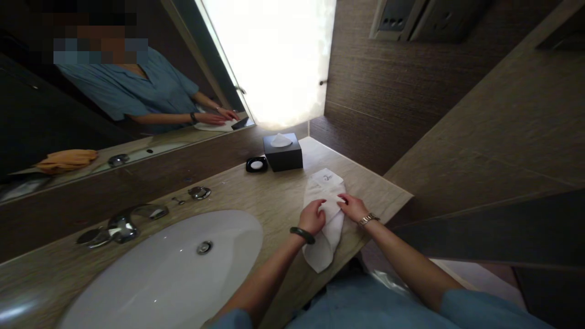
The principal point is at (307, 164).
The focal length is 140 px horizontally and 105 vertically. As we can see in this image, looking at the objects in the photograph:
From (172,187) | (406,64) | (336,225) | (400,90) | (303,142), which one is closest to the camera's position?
(406,64)

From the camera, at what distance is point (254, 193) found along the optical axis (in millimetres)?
545

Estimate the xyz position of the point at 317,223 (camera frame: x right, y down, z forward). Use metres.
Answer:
(0.024, 0.193, 0.354)

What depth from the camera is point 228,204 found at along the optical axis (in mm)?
524

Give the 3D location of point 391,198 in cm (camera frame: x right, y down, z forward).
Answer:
(30.2, 17.0, 52.9)

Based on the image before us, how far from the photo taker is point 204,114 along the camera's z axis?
78.1 centimetres

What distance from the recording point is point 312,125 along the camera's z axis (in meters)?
0.715

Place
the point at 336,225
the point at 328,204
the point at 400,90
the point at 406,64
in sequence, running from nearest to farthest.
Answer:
the point at 406,64 → the point at 400,90 → the point at 336,225 → the point at 328,204

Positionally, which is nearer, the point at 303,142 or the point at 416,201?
the point at 416,201

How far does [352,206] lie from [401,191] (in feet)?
0.866

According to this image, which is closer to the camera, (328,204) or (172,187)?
(328,204)

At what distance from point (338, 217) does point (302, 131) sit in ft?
1.853

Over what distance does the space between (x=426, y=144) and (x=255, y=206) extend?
0.573m

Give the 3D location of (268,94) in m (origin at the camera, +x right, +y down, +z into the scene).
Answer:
(-0.120, -0.282, 0.441)

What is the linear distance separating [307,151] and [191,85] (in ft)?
2.883

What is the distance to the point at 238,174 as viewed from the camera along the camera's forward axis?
2.002ft

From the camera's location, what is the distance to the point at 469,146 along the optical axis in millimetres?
328

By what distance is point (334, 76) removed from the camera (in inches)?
17.74

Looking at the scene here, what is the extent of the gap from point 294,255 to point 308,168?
0.414 metres

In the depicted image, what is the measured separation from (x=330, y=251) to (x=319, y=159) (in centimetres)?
44.9

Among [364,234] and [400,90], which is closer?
[400,90]

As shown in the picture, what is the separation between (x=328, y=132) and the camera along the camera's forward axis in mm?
665

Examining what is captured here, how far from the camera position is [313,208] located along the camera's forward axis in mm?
391
